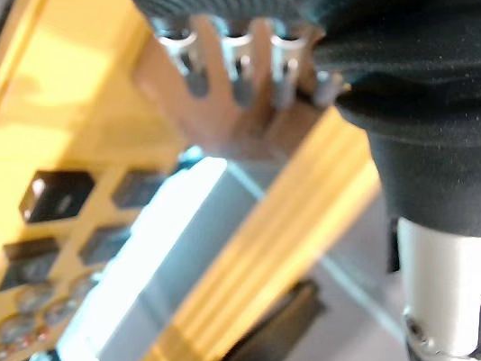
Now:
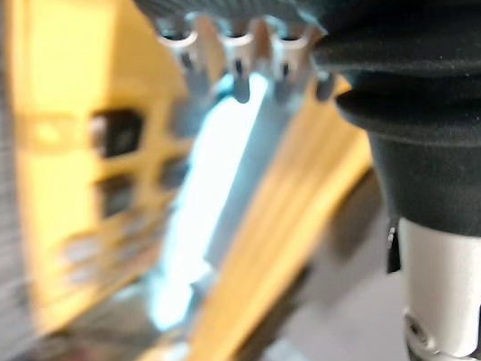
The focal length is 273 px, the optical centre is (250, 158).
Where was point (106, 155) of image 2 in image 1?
[33, 219]
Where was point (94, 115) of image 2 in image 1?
[39, 175]
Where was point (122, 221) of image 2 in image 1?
[25, 294]
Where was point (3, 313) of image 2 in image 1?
out of view
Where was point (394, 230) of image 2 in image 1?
on the gripper
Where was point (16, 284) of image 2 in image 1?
out of view
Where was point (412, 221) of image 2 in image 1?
on the gripper
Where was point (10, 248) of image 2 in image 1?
out of view
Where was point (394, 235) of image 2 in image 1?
on the gripper
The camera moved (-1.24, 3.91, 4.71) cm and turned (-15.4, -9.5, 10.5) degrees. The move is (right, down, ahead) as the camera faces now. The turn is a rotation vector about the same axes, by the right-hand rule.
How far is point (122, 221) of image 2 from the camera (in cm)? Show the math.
Match in image 1: (25, 294)
Lens distortion: small
Corrected for the turn = (25, 294) rotated by (15.4, 9.5, -10.5) degrees = (125, 230)
Shift in y = 230 − 221 = 9 px, too small to triangulate
Depth by eye ≈ 89.4 cm
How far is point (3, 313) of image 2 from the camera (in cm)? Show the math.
Match in image 1: out of view, so can't triangulate
Depth by eye ≈ 106.8 cm
